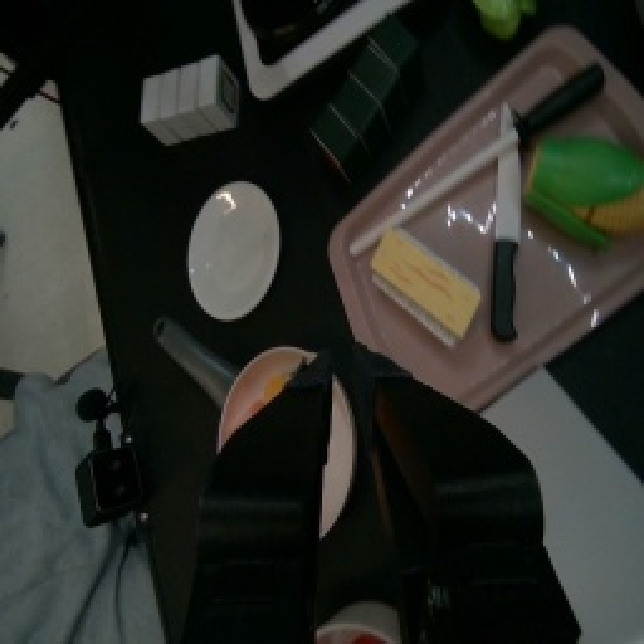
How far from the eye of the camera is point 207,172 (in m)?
0.390

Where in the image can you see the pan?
(232, 426)

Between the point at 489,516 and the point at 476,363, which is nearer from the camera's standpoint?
the point at 489,516

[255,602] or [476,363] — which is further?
[476,363]

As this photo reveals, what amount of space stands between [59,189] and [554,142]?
125.2cm

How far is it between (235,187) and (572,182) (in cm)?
26.5

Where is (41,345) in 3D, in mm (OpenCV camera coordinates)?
(-760, 51, 1052)

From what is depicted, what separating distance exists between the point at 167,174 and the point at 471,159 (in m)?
0.299

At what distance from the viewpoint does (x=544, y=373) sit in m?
0.241

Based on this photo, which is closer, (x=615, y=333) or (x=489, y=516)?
(x=489, y=516)

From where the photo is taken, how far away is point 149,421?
38.6cm

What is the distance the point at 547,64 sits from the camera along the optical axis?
11.03 inches

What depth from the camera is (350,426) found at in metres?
0.288

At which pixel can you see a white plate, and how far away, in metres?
(235,250), 0.360 metres

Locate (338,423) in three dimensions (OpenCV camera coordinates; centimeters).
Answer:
(1.1, 6.0, 30.8)

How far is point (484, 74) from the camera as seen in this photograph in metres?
0.298

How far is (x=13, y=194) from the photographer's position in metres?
1.165

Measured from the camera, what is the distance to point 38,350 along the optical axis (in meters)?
1.054

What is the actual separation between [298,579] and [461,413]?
47 mm
